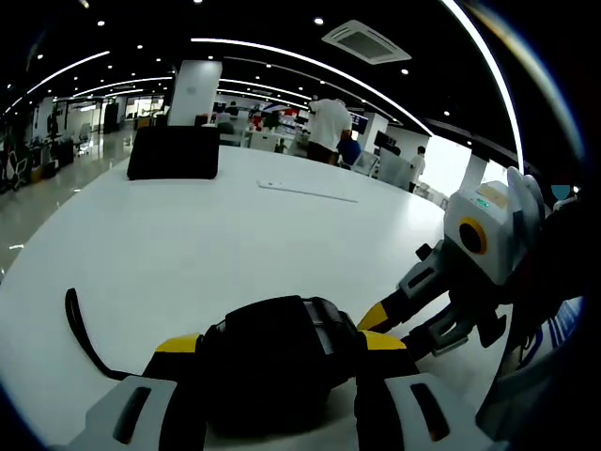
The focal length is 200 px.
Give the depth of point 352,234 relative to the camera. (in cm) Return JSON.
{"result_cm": 35.0}
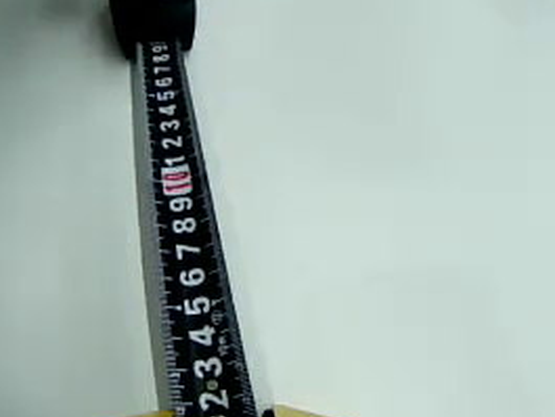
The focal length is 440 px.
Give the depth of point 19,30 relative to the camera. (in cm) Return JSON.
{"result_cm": 23.4}
